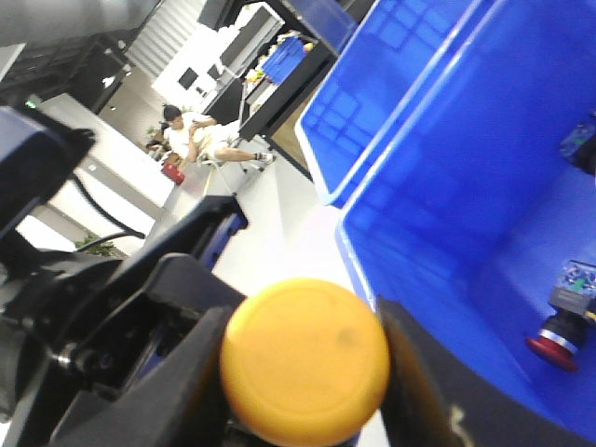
- Is the spot at pixel column 181, row 387 less than 5 centimetres from the camera? (yes/no)
- no
- Tell me the distance between the camera and the spot at pixel column 516, row 107. I need it in cm.
- ~42.1 centimetres
- If you measured from the camera, would the spot at pixel column 476, row 306 or the spot at pixel column 296, row 344 be closer?
- the spot at pixel column 296, row 344
- Of the two, the spot at pixel column 15, row 235 and the spot at pixel column 382, row 57, which is closest to the camera?
- the spot at pixel column 15, row 235
- What distance is there between the spot at pixel column 181, row 387 and the spot at pixel column 15, row 235 (cm)?
- ~13.0 centimetres
